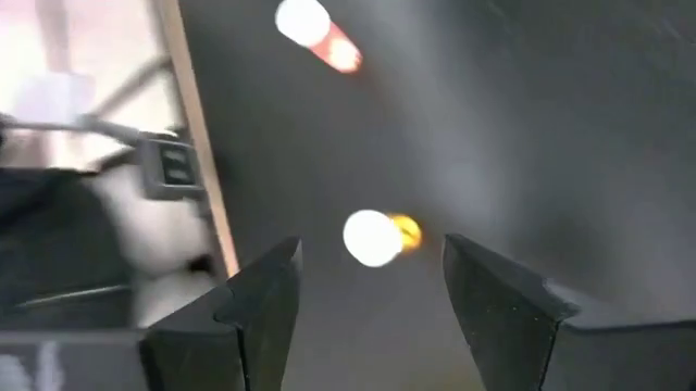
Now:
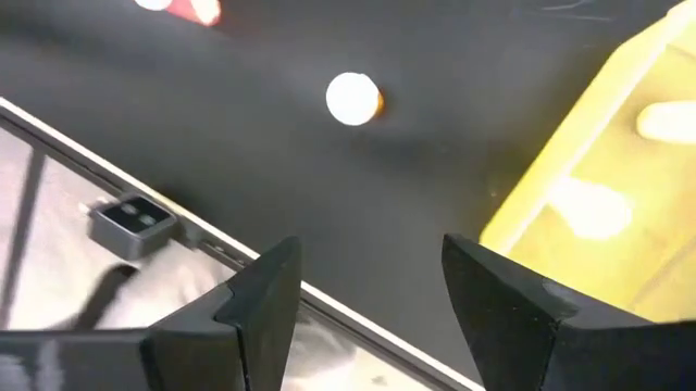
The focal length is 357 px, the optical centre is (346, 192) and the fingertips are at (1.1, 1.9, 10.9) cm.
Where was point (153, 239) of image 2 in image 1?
[172, 191]
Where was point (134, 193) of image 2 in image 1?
[193, 145]
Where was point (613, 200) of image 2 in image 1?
out of view
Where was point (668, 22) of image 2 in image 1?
out of view
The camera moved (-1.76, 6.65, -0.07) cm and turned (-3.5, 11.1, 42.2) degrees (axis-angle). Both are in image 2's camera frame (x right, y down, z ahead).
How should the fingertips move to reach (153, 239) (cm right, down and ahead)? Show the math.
In image 1: (172, 191)
Lens distortion: small
With the camera's turn undone = (172, 191) rotated by (3.5, -11.1, -42.2) degrees = (128, 325)
Parallax in y = 325 - 239 = 86 px
Pixels from centre = 325 - 192 = 133 px
Depth = (focal length · move down - pixels from centre · move ahead) / parallax = (357 · 6.65 - 133 · (-0.07)) / 86 = (2374.05 - (-9.31)) / 86 = 2383.36 / 86 = 27.7 cm
Right of the camera = (x - centre x) · depth / focal length = (153 - 346) · 27.7 / 357 = -15.0 cm
Down from the camera = (y - centre y) · depth / focal length = (239 - 192) · 27.7 / 357 = 3.6 cm
From the fingertips = (right, down, depth) - fingertips = (-15.0, 3.6, 27.7) - (1.1, 1.9, 10.9) = (-16.1, 1.7, 16.8) cm
If I closed now, would that point be between the fingertips? no
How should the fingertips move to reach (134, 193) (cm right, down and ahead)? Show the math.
In image 1: (193, 145)
Lens distortion: small
With the camera's turn undone = (193, 145) rotated by (3.5, -11.1, -42.2) degrees = (110, 273)
Parallax in y = 273 - 193 = 80 px
Pixels from centre = 273 - 192 = 81 px
Depth = (focal length · move down - pixels from centre · move ahead) / parallax = (357 · 6.65 - 81 · (-0.07)) / 80 = (2374.05 - (-5.67)) / 80 = 2379.72 / 80 = 29.7 cm
Right of the camera ≈ -17.8 cm
Down from the camera ≈ 0.1 cm
From the fingertips = (right, down, depth) - fingertips = (-17.8, 0.1, 29.7) - (1.1, 1.9, 10.9) = (-18.9, -1.8, 18.8) cm
If I closed now, would that point be between the fingertips? no
